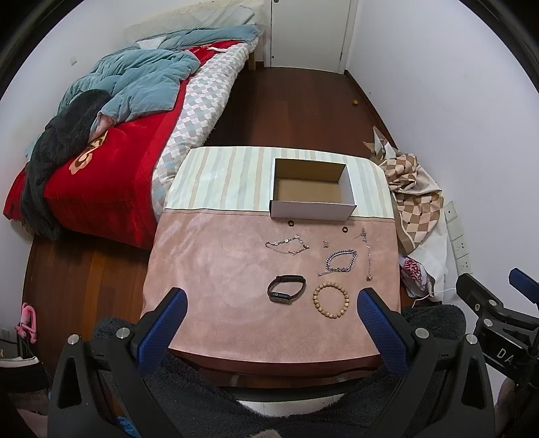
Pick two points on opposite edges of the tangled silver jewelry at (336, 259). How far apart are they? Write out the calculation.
Actual size ≈ 4.5 cm
Edge pixels: (335, 251), (338, 272)
Size in the image = √((338 − 335)² + (272 − 251)²) = 21 px
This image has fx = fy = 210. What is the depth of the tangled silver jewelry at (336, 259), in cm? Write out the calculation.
Depth = focal length × actual size / size in the image = 210 × 4.5 / 21 = 45.0 cm
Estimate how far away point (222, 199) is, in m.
0.48
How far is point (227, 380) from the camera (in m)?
0.65
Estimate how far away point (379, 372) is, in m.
0.29
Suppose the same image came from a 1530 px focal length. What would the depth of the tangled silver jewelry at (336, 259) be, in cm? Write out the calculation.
Depth = focal length × actual size / size in the image = 1530 × 4.5 / 21 = 327.9 cm
